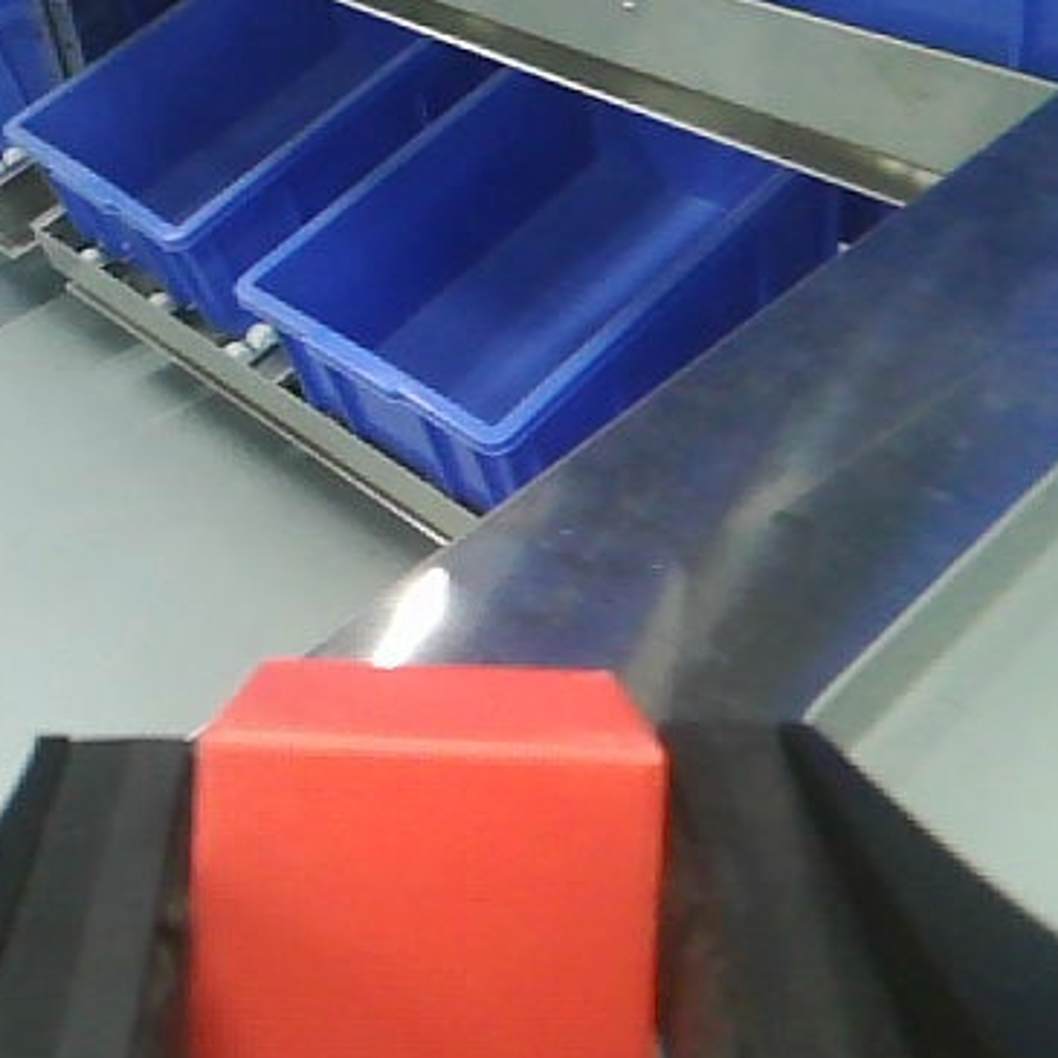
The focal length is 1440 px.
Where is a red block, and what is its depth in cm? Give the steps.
Position in the image: (424, 894)
Endpoints: (194, 920), (654, 930)
Size in pixels = sqrt((654 - 194)^2 + (930 - 920)^2) = 460 px
Actual size: about 3.2 cm
Distance = focal length * actual size / size in pixels = 1440 * 3.2 / 460 = 10.0 cm
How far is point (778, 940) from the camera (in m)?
0.09
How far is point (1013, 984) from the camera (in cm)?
7.9
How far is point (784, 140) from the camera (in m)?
0.74
